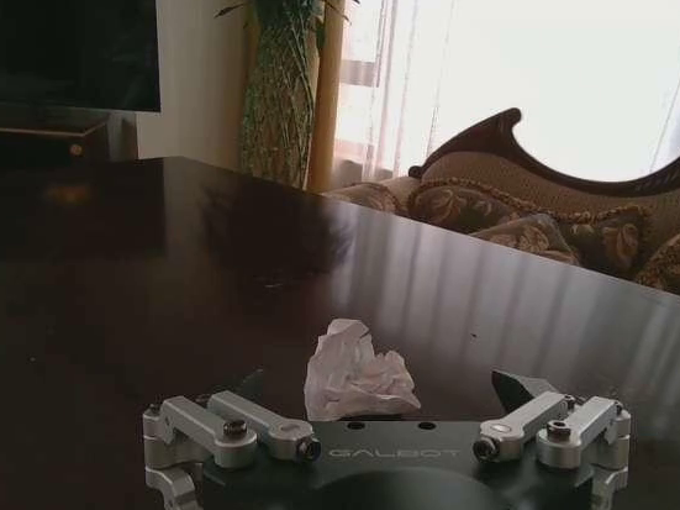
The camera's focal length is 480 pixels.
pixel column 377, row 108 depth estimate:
255 centimeters
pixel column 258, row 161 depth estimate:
212 centimeters
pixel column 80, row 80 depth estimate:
204 centimeters
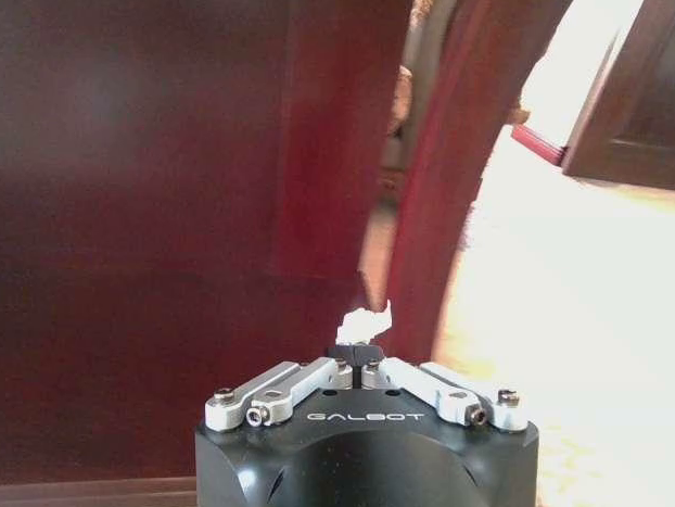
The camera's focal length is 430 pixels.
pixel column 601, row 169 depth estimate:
181 centimeters
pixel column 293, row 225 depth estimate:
83 centimeters
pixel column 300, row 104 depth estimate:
71 centimeters
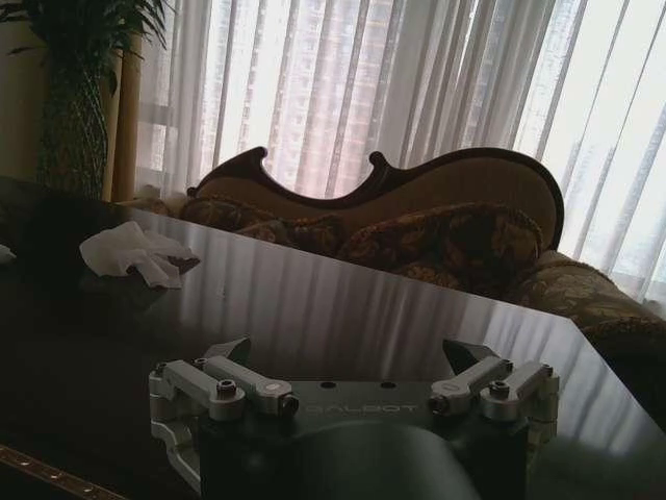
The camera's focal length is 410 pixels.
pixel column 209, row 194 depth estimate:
193 centimeters
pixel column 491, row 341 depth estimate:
44 centimeters
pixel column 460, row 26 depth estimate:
211 centimeters
